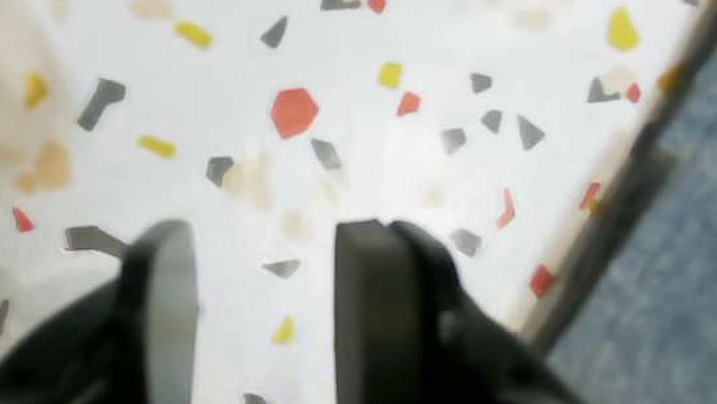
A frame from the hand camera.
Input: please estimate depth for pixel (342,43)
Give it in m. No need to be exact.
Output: About 0.20 meters.
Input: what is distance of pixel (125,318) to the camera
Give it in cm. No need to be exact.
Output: About 9 centimeters.
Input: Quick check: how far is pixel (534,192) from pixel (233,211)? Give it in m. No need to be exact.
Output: About 0.09 meters.
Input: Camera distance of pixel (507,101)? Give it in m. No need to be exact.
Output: About 0.22 meters.
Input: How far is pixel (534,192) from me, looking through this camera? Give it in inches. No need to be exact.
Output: About 9 inches.
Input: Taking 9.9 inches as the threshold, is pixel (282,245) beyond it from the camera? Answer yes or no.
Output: No.
